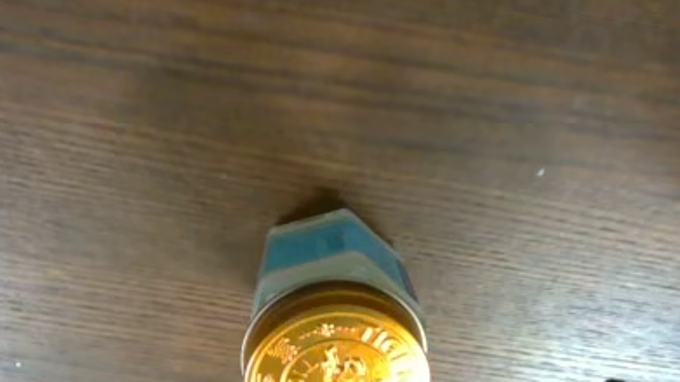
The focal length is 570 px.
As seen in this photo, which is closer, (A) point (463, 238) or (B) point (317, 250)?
(B) point (317, 250)

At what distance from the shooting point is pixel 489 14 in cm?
14.4

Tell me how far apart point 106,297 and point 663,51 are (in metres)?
0.168

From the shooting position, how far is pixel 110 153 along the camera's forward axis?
151mm

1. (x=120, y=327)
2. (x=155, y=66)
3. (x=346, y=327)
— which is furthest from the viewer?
(x=120, y=327)

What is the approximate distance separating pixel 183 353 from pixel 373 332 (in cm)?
8.4

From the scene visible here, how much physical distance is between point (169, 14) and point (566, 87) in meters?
0.104

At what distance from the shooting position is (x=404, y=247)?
16.3cm

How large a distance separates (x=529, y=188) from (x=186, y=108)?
3.78 inches

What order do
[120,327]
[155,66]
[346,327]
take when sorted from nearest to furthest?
[346,327] < [155,66] < [120,327]

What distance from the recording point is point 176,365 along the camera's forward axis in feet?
0.564

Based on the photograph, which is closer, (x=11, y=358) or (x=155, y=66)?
(x=155, y=66)

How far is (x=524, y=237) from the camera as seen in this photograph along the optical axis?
16.4 centimetres

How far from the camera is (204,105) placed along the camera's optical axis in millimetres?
148

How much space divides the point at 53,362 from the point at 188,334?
4.3cm

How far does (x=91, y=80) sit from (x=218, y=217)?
0.048m

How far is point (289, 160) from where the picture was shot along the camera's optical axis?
15.3cm

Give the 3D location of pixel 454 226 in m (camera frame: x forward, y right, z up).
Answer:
(0.162, 0.033, -0.010)

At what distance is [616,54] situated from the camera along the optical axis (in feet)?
0.488

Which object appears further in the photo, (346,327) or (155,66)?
(155,66)

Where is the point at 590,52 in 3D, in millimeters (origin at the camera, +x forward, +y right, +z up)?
(148, 65, 36)

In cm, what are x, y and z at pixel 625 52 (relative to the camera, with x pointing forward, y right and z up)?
(14.9, 7.5, 3.6)

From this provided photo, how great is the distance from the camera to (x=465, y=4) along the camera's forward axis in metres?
0.143
